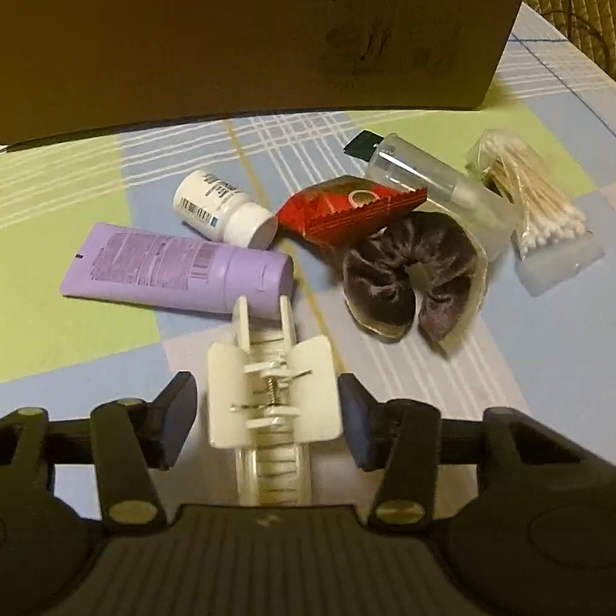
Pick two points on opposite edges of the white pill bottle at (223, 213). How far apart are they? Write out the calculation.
Real size ≈ 5.3 cm
Opposite edges: (178, 187), (271, 242)
Size in the image = √((271 - 178)² + (242 - 187)²) = 108 px
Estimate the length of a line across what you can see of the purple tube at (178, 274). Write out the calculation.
Real size ≈ 3.3 cm
Opposite edges: (173, 311), (184, 237)
Size in the image = √((184 - 173)² + (311 - 237)²) = 75 px
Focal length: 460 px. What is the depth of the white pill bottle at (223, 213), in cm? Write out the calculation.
Distance from the camera = focal length · real size / size in the image = 460 · 5.3 / 108 = 22.6 cm
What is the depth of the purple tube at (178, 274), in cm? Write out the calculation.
Distance from the camera = focal length · real size / size in the image = 460 · 3.3 / 75 = 20.2 cm
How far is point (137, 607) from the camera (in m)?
0.04
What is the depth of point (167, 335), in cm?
20.2
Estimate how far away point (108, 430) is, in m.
0.09
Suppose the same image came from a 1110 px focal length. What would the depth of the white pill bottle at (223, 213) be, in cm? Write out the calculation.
Distance from the camera = focal length · real size / size in the image = 1110 · 5.3 / 108 = 54.5 cm
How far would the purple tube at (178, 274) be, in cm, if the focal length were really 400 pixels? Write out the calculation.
Distance from the camera = focal length · real size / size in the image = 400 · 3.3 / 75 = 17.6 cm
